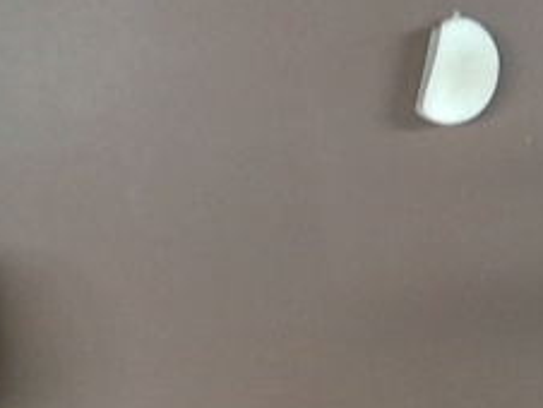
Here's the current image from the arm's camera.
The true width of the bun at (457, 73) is five centimetres.
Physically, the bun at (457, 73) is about six centimetres in length.
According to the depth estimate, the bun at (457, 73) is fifty-six centimetres from the camera.
